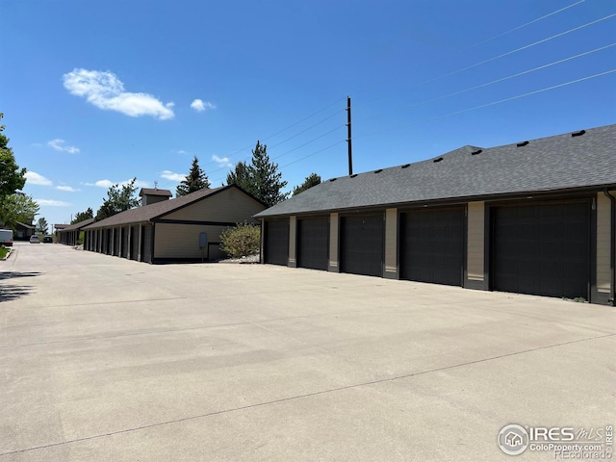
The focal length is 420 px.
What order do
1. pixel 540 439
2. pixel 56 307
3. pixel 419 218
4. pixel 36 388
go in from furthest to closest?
pixel 419 218
pixel 56 307
pixel 36 388
pixel 540 439

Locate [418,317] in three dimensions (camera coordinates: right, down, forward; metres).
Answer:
(2.24, 1.75, 8.56)

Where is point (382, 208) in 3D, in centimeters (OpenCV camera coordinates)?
(308, -94, 1745)

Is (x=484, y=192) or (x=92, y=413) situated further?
(x=484, y=192)

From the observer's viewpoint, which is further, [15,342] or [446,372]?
[15,342]

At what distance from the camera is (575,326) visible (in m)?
7.77

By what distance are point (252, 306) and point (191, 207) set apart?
21.5 metres

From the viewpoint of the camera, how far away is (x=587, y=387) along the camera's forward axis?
452 centimetres

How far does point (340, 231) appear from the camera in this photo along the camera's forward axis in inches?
795

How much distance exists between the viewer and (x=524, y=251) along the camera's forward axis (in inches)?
498

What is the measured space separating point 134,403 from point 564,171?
41.8 ft

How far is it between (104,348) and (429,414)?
14.6 feet

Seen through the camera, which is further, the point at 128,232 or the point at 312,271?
the point at 128,232

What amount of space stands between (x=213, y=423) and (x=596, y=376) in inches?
171

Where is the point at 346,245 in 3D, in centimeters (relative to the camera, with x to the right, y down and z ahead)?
(184, 70, 1992)

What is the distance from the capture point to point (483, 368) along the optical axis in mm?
5152

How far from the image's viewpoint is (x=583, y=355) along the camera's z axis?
18.9ft

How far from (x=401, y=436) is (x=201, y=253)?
28309 mm

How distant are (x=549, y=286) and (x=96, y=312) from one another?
38.2 ft

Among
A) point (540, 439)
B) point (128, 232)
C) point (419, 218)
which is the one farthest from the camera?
point (128, 232)

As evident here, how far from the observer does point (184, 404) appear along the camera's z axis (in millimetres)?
3928

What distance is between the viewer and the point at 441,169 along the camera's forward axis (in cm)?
1838

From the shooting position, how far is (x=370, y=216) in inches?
731
